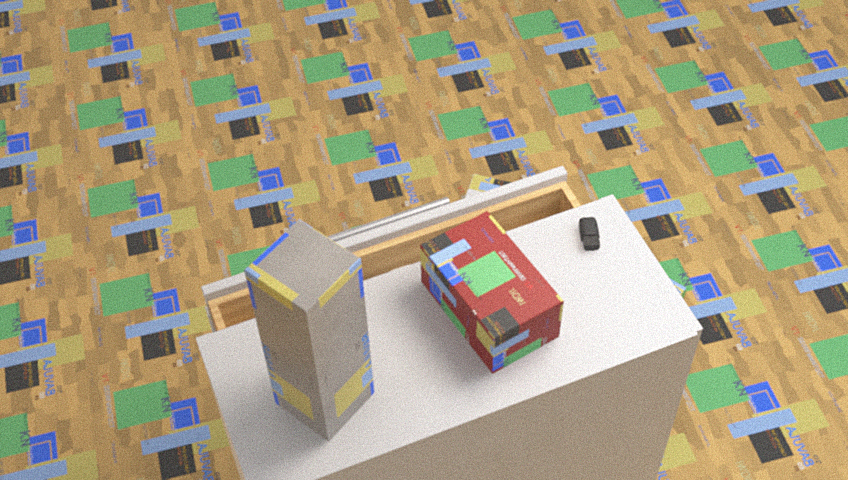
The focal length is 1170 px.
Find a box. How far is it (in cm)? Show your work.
Location: (491, 291)
Edges: (446, 231), (536, 348)
Span in the image = √((536 − 446)² + (348 − 231)²) = 148 px
Actual span ≈ 14.4 cm
Depth = focal length × actual span ÷ span in the image = 1170 × 14.4 ÷ 148 = 113.8 cm
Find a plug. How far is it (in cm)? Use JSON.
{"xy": [589, 233], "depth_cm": 121.5}
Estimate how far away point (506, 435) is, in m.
1.155
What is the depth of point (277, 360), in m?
1.032
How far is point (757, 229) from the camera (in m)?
1.825
